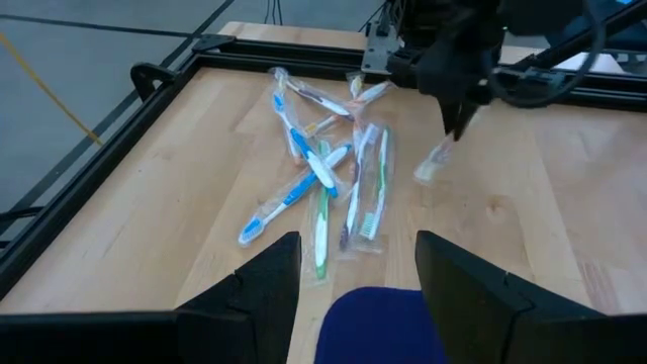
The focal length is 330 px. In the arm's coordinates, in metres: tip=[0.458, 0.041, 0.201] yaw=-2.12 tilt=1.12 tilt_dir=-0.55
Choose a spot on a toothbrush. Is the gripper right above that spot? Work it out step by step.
Toothbrush: pixel (255, 226)
Spot straight below the gripper: below the picture
Offset right in the picture: about -0.084 m
Offset up in the picture: about 0.145 m
Picture right, in the arm's axes = (cos(yaw), sin(yaw)) = (cos(-2.12), sin(-2.12)) = (-0.522, -0.853)
Picture up, in the arm's axes = (-sin(yaw), cos(yaw)) = (0.853, -0.522)
Move = offset right * picture right + offset up * picture up = -0.084 * (-0.522, -0.853) + 0.145 * (0.853, -0.522) = (0.168, -0.004) m
Target = tip + move = (0.458, 0.041) + (0.168, -0.004) = (0.626, 0.037) m
Length of the move = sqrt(0.168^2 + (-0.004)^2) = 0.168 m
Lined up (within 0.02 m)? 0.168 >= 0.02, so no
